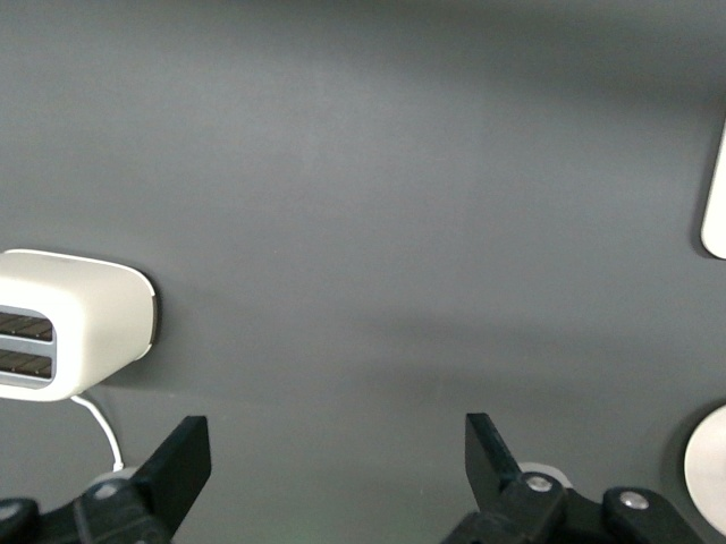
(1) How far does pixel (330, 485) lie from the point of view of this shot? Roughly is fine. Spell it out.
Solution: six hundred fifty-three millimetres
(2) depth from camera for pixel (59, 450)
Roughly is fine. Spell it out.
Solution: six hundred sixty-three millimetres
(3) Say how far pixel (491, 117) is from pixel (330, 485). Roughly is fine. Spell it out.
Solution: five hundred sixty-five millimetres
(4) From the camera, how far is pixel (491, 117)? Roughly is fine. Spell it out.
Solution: five hundred fifty-six millimetres
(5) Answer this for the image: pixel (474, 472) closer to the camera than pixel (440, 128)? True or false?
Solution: true
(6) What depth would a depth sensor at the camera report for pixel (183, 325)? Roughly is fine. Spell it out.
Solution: six hundred twenty-one millimetres
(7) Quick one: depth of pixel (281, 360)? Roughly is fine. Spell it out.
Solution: six hundred twenty-three millimetres
